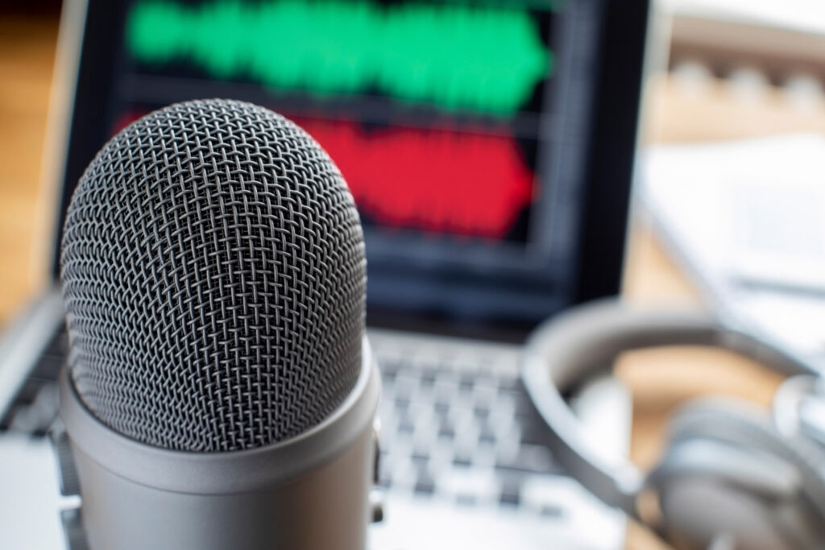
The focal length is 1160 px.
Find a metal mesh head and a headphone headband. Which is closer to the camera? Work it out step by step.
Metal mesh head: pixel (212, 280), depth ≈ 32.9 cm
Headphone headband: pixel (595, 353), depth ≈ 57.7 cm
Comparison: 32.9 < 57.7
Closer to the camera: metal mesh head
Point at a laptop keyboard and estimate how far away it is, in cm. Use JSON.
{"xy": [459, 426], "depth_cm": 54.3}
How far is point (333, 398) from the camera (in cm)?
35.1
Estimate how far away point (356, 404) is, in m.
0.354
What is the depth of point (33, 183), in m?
0.722
